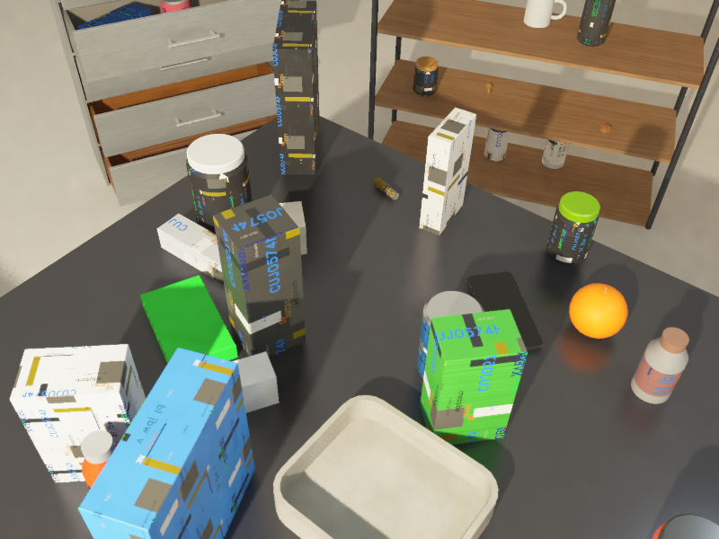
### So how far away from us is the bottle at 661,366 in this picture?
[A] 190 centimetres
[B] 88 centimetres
[B] 88 centimetres

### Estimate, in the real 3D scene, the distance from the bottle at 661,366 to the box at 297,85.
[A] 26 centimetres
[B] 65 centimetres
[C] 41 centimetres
[B] 65 centimetres

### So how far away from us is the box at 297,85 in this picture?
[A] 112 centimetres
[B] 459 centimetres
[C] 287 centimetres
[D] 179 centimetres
[A] 112 centimetres

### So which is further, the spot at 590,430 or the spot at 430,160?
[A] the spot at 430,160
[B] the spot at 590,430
[A] the spot at 430,160

